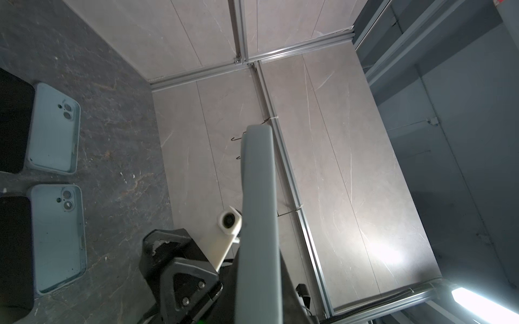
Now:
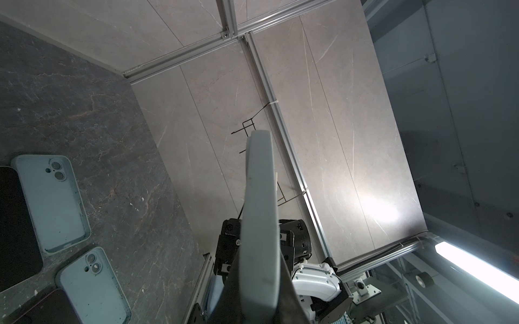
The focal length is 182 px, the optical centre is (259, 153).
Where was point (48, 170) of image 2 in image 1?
[59, 106]
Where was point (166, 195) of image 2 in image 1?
[157, 186]
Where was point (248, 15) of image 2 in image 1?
[258, 47]
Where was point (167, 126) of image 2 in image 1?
[174, 130]
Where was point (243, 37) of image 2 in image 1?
[253, 64]
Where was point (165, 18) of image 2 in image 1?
[190, 35]
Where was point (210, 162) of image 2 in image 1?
[207, 168]
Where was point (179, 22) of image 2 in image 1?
[200, 42]
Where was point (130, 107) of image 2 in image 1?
[145, 103]
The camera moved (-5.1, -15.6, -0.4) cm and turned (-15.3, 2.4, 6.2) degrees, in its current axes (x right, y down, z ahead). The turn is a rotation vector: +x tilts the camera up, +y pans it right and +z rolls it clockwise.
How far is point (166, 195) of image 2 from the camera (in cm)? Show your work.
Match in image 1: (157, 186)
Lens distortion: small
Without the rotation = (157, 186) rotated by (15.3, -2.4, -6.2) degrees = (151, 149)
Shift in y = 149 - 195 = -46 px
Pixels from centre = 149 - 153 = -4 px
Depth = (focal length * move down - pixels from centre * move ahead) / shift = (182 * (-15.6) - (-4) * (-0.4)) / (-46) = (-2839.2 - 1.6) / (-46) = -2840.8 / (-46) = 61.8 cm
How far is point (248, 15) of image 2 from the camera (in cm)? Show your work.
Match in image 1: (258, 47)
Lens distortion: small, but non-square pixels can throw off triangulation
Estimated depth ~ 64.7 cm
